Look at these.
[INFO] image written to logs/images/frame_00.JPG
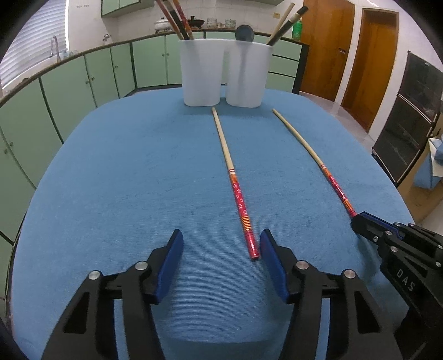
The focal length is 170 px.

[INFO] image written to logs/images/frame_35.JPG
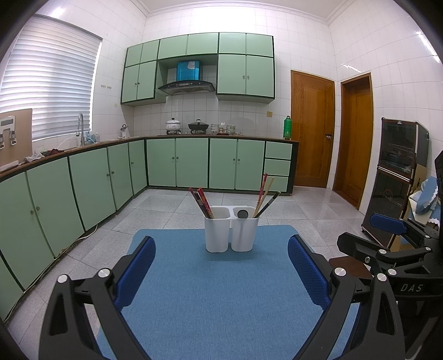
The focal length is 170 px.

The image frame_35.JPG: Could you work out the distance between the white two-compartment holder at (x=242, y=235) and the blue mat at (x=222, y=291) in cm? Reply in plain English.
The blue mat at (x=222, y=291) lies at a distance from the white two-compartment holder at (x=242, y=235) of about 16.9 cm.
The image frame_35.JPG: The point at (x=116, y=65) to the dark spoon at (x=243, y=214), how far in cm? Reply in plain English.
Going straight from the point at (x=116, y=65) to the dark spoon at (x=243, y=214) covers 281.1 cm.
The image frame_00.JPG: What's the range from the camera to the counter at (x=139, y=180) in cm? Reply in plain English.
Relative to the camera, the counter at (x=139, y=180) sits at a depth of 15.9 cm.
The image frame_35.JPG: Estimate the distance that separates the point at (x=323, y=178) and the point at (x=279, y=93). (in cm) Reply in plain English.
The distance of the point at (x=323, y=178) from the point at (x=279, y=93) is about 166.8 cm.
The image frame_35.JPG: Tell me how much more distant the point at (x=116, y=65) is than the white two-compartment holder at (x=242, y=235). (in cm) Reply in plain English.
The depth gap between the white two-compartment holder at (x=242, y=235) and the farther point at (x=116, y=65) is 121.9 cm.
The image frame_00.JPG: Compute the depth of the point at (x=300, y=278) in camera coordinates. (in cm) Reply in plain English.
The distance between the lens and the point at (x=300, y=278) is 6.8 cm.
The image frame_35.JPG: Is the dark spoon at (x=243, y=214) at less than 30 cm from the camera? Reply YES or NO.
NO
